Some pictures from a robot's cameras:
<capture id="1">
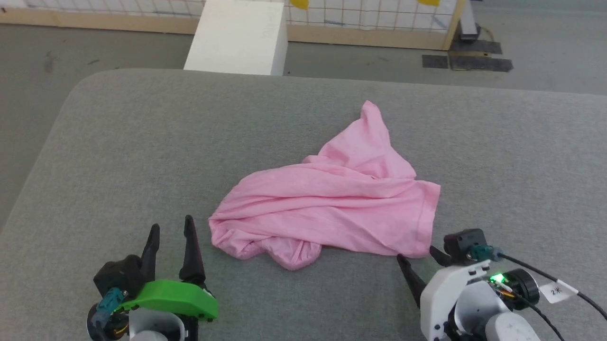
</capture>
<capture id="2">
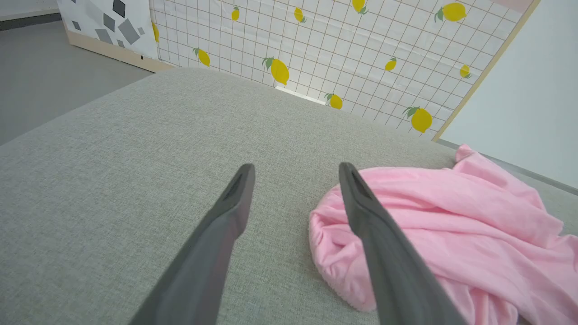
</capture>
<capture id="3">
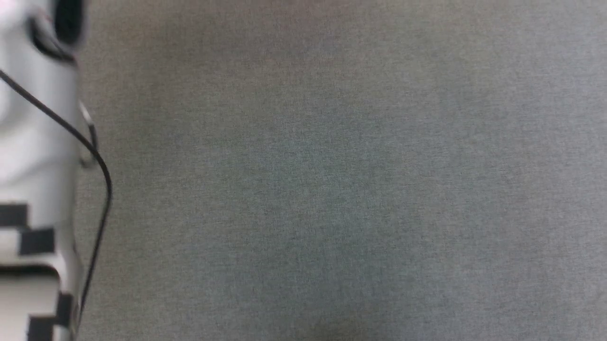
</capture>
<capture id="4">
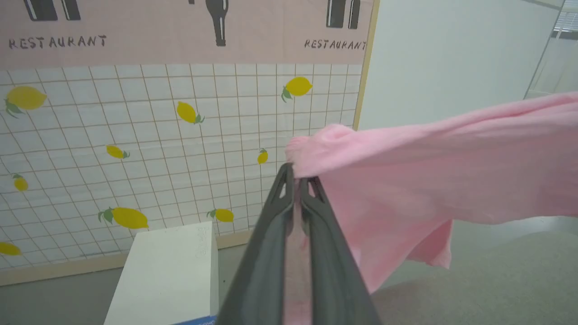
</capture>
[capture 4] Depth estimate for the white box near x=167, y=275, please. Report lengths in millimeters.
About 545 millimetres from the camera.
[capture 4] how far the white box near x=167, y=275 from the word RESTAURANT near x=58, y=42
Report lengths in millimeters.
Around 558 millimetres.
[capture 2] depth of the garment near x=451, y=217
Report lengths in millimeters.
It's about 194 millimetres away.
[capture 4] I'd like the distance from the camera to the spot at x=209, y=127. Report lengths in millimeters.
Roughly 568 millimetres.
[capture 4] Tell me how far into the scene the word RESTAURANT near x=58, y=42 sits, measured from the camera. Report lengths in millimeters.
Somewhere near 402 millimetres.
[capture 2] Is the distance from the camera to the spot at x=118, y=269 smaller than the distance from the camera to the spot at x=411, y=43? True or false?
True
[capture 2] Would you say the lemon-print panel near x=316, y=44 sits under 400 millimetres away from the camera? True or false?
False
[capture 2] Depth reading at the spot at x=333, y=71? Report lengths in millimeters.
Roughly 845 millimetres.
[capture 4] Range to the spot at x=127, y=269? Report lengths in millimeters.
557 millimetres or so.
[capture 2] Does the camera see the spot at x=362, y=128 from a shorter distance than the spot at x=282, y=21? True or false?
True
